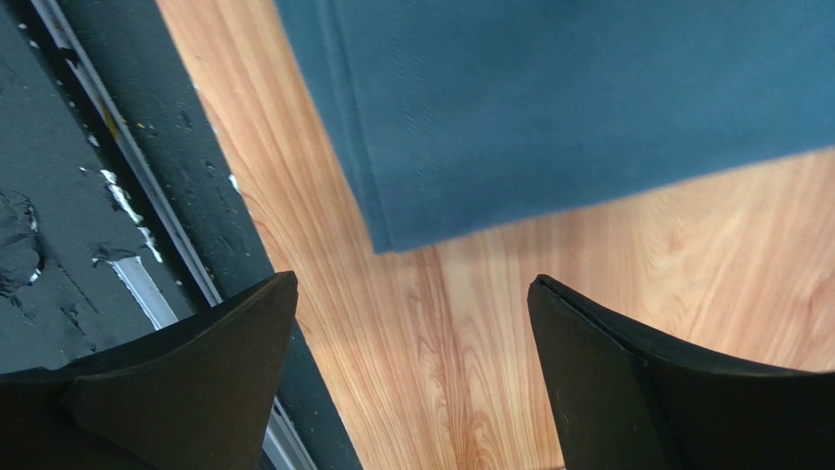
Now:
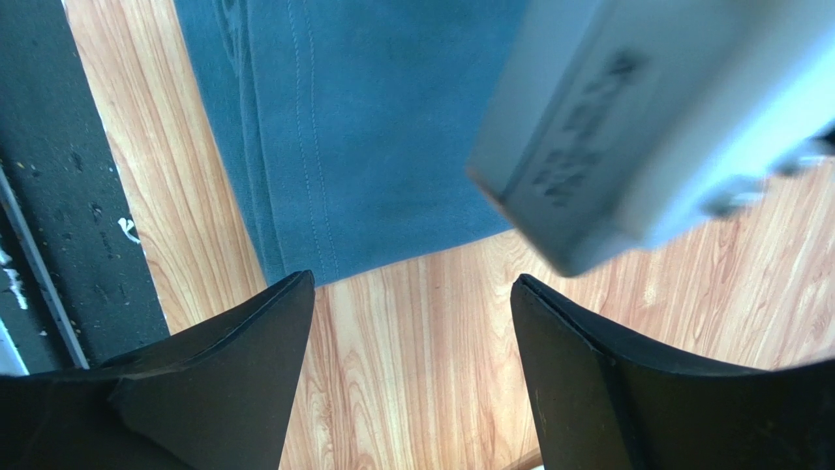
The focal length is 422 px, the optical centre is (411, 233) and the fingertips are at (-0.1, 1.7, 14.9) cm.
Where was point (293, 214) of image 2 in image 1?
[394, 163]
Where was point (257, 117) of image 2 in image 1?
[344, 47]
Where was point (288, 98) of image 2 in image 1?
[381, 18]
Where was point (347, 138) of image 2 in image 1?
[460, 64]
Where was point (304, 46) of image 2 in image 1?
out of view
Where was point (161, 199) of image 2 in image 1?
[258, 159]
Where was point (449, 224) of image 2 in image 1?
[597, 173]
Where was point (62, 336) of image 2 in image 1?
[197, 282]
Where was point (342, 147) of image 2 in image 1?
[454, 77]
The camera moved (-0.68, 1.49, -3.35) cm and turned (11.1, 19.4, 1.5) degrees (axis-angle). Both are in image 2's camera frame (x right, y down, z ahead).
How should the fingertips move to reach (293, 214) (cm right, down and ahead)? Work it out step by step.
Same point in image 1: (394, 163)
Lens distortion: small
With the camera's turn undone = (394, 163) rotated by (-11.1, -19.4, -1.5) degrees = (243, 247)
Parallax in x = 243 − 293 = -50 px
Pixels from centre = 243 − 411 = -168 px
Depth = (focal length × move right − pixels from centre × move ahead) / parallax = (422 × (-0.68) − (-168) × (-3.35)) / (-50) = (-286.96 − 562.8) / (-50) = -849.76 / (-50) = 17.0 cm
Right of the camera = (x − centre x) × depth / focal length = (293 − 411) × 17.0 / 422 = -4.8 cm
Down from the camera = (y − centre y) × depth / focal length = (214 − 233) × 17.0 / 422 = -0.8 cm
From the fingertips = (right, down, depth) − fingertips = (-4.8, -0.8, 17.0) − (-0.1, 1.7, 14.9) = (-4.7, -2.5, 2.1) cm
Would the fingertips close on that exact spot? no
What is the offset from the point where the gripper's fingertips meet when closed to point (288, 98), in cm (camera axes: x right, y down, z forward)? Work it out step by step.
Same point in image 1: (381, 18)
Lens distortion: small
With the camera's turn undone = (381, 18) rotated by (-11.1, -19.4, -1.5) degrees = (231, 103)
Parallax in x = 231 − 288 = -57 px
Pixels from centre = 231 − 411 = -180 px
Depth = (focal length × move right − pixels from centre × move ahead) / parallax = (422 × (-0.68) − (-180) × (-3.35)) / (-57) = (-286.96 − 603) / (-57) = -889.96 / (-57) = 15.6 cm
Right of the camera = (x − centre x) × depth / focal length = (288 − 411) × 15.6 / 422 = -4.5 cm
Down from the camera = (y − centre y) × depth / focal length = (98 − 233) × 15.6 / 422 = -5.0 cm
From the fingertips = (right, down, depth) − fingertips = (-4.5, -5.0, 15.6) − (-0.1, 1.7, 14.9) = (-4.4, -6.7, 0.7) cm
Would the fingertips close on that exact spot? no
